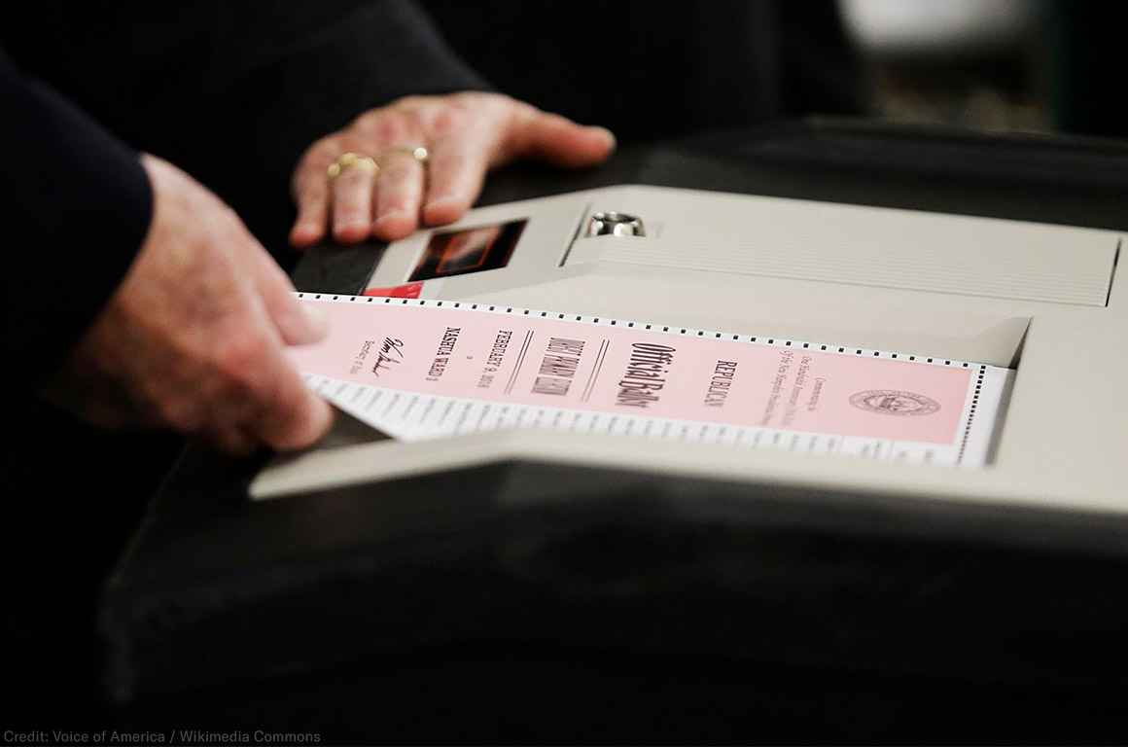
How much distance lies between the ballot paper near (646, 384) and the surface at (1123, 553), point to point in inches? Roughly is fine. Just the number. 8
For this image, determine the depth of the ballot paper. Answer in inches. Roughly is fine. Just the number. 31
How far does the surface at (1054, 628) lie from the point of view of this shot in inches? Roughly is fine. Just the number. 27
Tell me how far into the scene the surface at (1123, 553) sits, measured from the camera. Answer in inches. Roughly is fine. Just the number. 27
